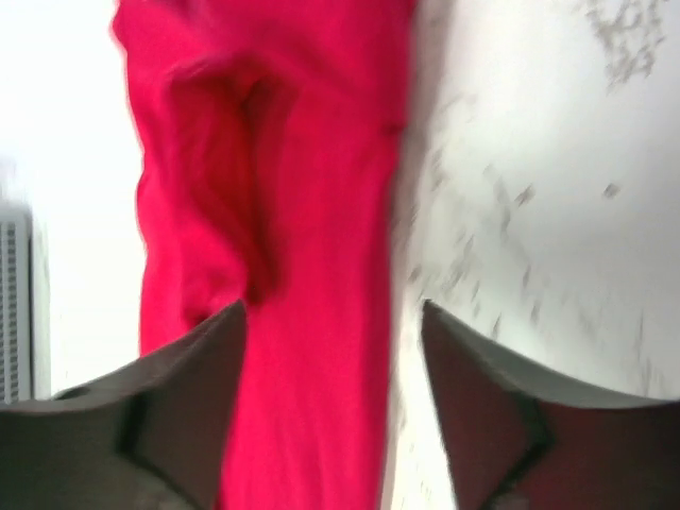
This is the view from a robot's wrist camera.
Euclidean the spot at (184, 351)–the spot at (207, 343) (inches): 0.3
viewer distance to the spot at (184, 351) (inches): 3.9
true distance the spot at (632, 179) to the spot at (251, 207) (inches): 6.4
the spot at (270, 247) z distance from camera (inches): 8.5
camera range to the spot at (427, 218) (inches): 7.0
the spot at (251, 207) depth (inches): 8.5
